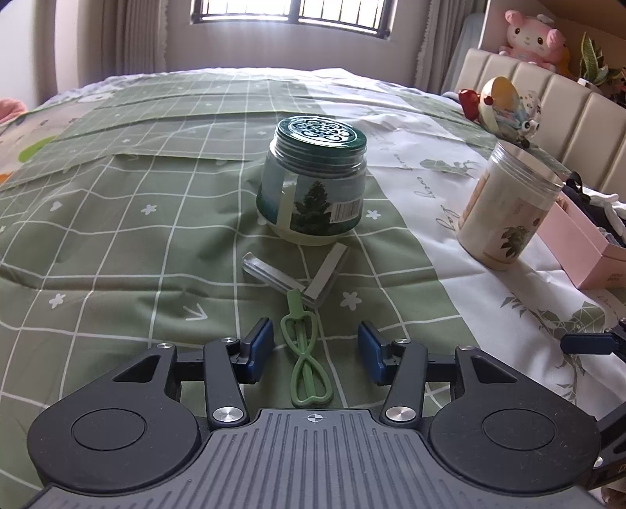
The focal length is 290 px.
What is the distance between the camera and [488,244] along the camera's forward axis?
22.5 centimetres

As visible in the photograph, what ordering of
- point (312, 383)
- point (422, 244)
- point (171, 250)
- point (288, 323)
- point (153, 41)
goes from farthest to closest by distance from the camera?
1. point (153, 41)
2. point (422, 244)
3. point (171, 250)
4. point (288, 323)
5. point (312, 383)

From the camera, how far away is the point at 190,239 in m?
0.193

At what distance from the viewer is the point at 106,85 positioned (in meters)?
0.728

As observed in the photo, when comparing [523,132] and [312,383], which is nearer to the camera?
[312,383]

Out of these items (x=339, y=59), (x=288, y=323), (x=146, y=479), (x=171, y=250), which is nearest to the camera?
(x=146, y=479)

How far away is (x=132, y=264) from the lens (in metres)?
0.168

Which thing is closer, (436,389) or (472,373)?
(472,373)

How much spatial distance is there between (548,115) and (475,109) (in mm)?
324

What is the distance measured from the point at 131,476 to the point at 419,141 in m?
0.535

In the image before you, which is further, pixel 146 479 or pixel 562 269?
pixel 562 269

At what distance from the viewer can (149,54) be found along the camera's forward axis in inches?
50.96

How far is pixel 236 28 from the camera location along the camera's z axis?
4.698 ft

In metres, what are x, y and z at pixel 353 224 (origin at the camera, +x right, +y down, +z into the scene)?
(0.029, -0.025, 0.218)

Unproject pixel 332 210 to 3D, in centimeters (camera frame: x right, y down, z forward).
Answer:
(1.2, -3.3, 19.8)

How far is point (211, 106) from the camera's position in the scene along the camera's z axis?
1.529 ft

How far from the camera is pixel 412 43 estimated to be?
5.380 feet

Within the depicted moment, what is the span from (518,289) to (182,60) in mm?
2131

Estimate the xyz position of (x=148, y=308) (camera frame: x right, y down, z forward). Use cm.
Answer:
(-9.6, 2.9, 14.8)

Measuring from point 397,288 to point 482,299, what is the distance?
73 mm

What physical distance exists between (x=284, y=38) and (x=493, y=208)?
1.998 m

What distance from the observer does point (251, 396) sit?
0.413 ft

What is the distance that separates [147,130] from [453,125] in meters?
0.692
